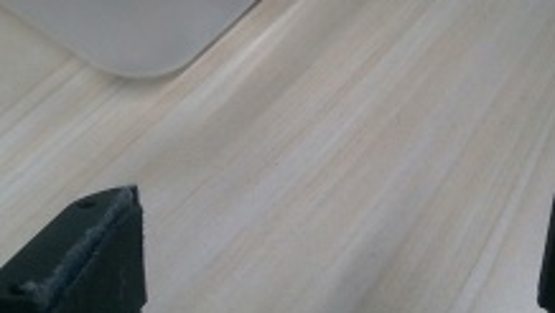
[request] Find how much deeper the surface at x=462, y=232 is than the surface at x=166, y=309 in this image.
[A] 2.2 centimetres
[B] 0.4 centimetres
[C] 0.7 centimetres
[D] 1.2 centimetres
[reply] A
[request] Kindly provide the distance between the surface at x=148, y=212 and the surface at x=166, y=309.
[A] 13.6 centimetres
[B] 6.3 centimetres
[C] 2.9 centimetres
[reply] C
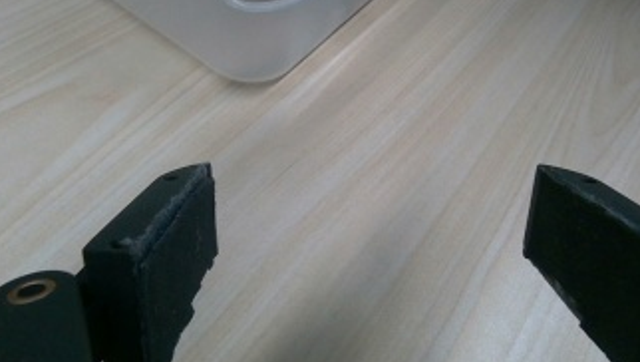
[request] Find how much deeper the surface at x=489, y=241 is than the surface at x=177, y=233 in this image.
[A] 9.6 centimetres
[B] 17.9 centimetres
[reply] A
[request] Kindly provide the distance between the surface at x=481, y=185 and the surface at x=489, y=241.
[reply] 2.5 centimetres
